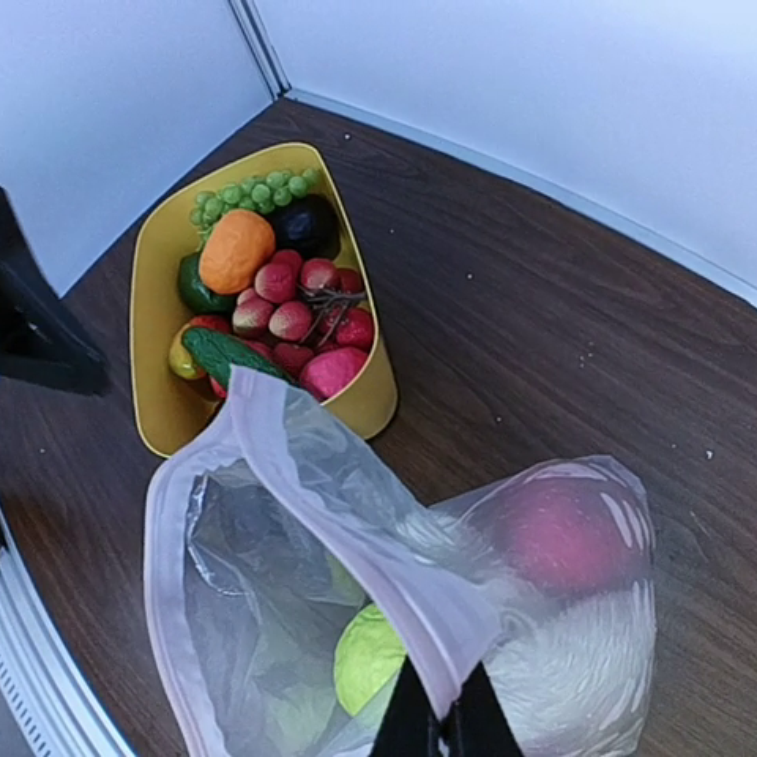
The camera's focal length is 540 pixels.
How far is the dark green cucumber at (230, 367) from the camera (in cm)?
42.8
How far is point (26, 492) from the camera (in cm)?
49.4
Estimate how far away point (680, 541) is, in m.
0.377
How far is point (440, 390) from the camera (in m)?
0.472
